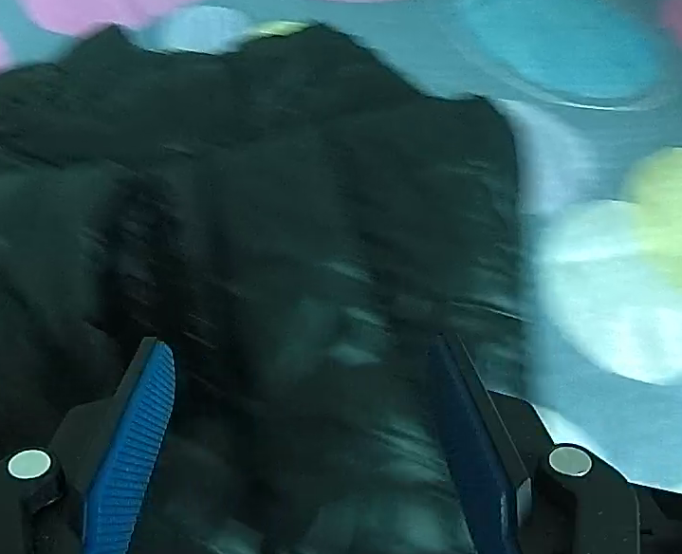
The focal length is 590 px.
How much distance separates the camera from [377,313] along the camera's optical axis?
0.189 metres

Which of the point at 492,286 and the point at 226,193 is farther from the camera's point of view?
the point at 226,193

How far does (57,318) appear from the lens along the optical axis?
17.7 centimetres

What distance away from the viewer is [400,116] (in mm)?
236

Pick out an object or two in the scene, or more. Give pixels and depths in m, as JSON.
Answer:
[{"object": "jacket", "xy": [325, 250], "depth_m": 0.204}]

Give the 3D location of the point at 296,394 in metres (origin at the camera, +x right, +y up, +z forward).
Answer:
(-0.013, -0.036, 0.176)

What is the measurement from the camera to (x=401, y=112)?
238 millimetres

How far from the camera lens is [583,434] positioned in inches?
7.50

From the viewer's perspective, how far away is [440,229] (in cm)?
20.6

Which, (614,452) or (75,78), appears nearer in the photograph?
(614,452)

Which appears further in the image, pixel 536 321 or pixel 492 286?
pixel 536 321

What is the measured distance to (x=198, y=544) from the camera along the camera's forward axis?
0.474 ft

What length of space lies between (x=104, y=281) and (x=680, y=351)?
22.4 centimetres

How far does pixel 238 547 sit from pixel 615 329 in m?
0.162

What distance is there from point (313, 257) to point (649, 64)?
0.277 meters

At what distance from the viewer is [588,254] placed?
0.237m

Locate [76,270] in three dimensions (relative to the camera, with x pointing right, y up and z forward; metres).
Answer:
(-0.093, 0.000, 0.191)
